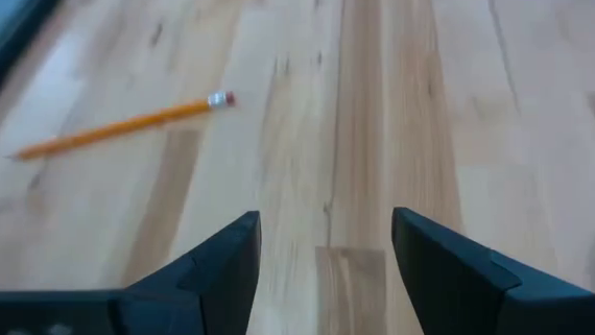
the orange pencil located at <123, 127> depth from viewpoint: 0.265 meters
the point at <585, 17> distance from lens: 0.257 meters
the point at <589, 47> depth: 0.242 meters
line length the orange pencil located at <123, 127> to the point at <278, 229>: 0.154 meters
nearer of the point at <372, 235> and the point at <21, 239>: the point at <372, 235>
